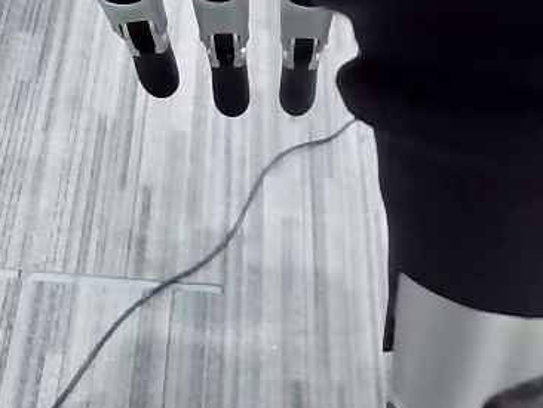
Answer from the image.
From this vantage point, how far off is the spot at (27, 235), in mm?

615 mm

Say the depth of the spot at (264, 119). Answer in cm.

76.0 cm

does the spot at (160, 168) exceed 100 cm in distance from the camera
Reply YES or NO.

NO

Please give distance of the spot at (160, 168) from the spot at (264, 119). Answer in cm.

19.0 cm

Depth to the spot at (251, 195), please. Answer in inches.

28.1 in

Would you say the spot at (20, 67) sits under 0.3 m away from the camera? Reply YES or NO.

NO

